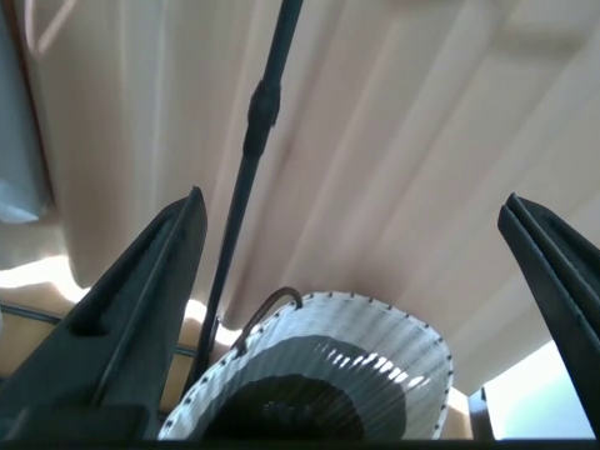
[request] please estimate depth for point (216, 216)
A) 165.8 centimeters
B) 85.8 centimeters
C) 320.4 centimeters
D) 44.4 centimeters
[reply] B) 85.8 centimeters
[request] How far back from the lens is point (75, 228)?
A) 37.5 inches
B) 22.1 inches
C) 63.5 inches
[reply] A) 37.5 inches
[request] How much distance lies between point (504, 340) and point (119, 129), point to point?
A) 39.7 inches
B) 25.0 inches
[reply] A) 39.7 inches
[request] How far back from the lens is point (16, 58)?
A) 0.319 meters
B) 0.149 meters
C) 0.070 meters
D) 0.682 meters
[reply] D) 0.682 meters
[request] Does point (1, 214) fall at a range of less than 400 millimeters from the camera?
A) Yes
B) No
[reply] B) No
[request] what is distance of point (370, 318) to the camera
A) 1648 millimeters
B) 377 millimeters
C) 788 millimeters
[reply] C) 788 millimeters
